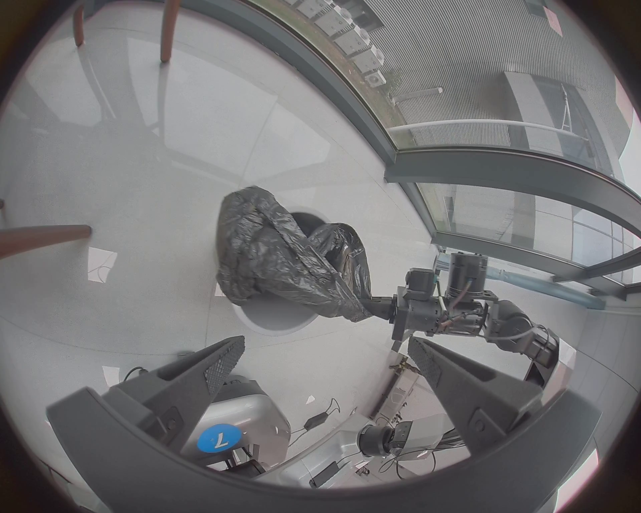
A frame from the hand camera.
The spot at <399, 121> has a depth from the camera of 0.591 m.
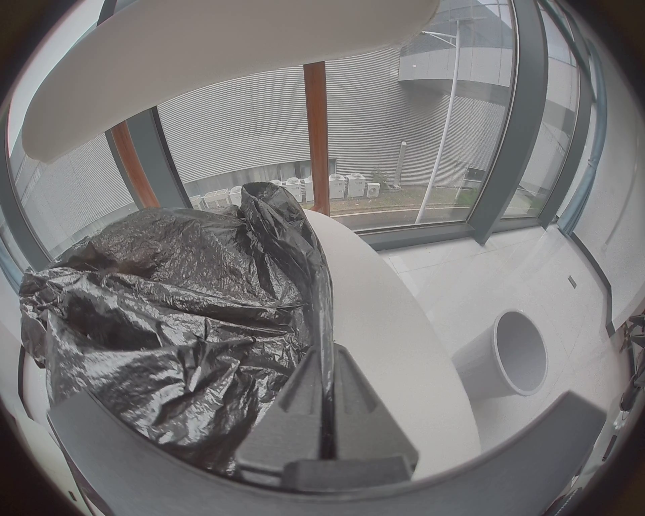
The spot at <304, 141> has a depth from the camera of 0.488 m.
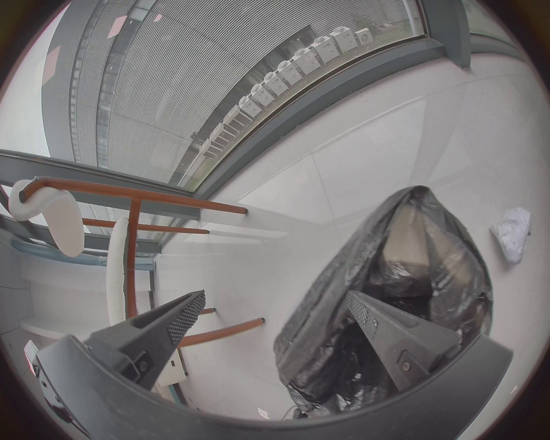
The spot at <309, 219> has a depth from the camera of 0.417 m.
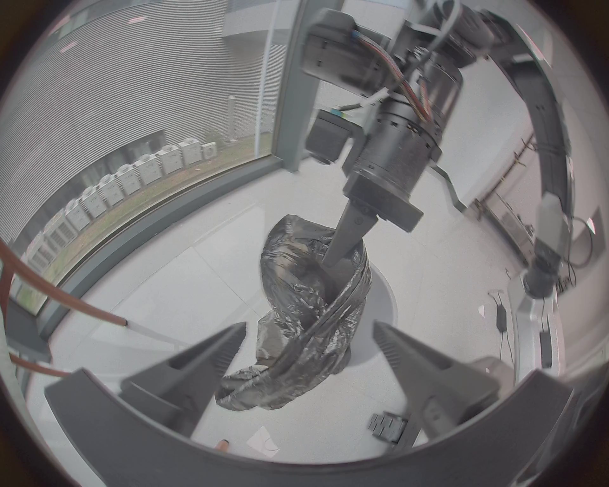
The spot at <271, 204> has a depth from the camera of 0.705 m.
